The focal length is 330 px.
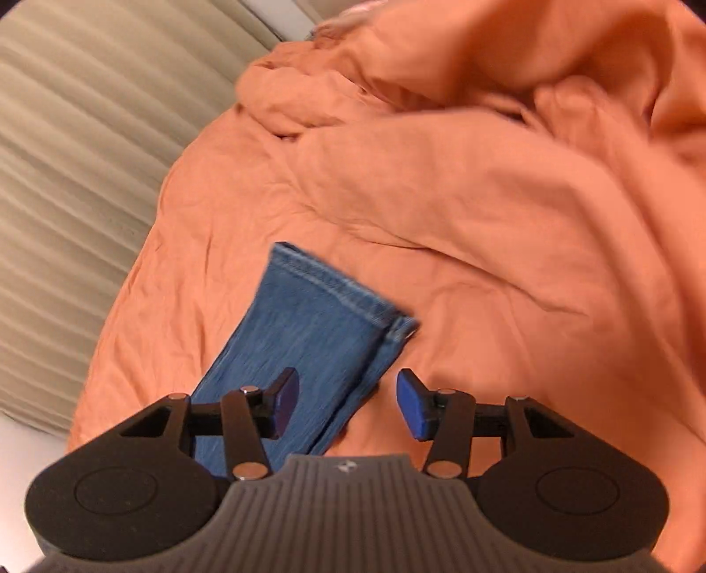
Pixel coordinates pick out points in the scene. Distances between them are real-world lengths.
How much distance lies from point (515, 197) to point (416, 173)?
7.4 centimetres

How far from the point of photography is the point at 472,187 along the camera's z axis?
158mm

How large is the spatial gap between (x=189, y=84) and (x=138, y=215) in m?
0.676

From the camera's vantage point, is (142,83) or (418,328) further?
(142,83)

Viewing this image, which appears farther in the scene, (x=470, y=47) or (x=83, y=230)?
(x=83, y=230)

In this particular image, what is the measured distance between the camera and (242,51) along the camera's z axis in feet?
3.980

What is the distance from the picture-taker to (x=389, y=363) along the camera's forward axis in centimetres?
23.4

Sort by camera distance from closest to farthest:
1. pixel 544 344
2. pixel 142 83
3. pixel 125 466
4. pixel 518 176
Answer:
pixel 125 466, pixel 518 176, pixel 544 344, pixel 142 83

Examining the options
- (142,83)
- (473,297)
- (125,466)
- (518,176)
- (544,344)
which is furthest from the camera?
(142,83)

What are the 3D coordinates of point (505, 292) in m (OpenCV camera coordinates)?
(0.098, -0.005, 0.202)

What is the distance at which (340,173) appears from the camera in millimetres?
275

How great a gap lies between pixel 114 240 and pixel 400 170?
1571 mm

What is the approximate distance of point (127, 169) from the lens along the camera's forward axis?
1148 mm

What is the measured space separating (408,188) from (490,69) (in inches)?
4.12

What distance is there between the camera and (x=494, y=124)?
0.149 metres

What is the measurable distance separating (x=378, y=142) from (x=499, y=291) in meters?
0.139

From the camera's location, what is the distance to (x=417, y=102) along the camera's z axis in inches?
9.04

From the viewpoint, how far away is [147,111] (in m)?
1.089

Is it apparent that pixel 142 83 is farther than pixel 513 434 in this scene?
Yes

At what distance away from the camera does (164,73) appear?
1.046 m

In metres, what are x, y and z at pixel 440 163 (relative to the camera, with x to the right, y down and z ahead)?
(0.049, -0.080, 0.175)

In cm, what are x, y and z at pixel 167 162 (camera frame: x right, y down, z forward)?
(-89.4, -65.1, 126.1)

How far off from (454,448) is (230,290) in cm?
38.7
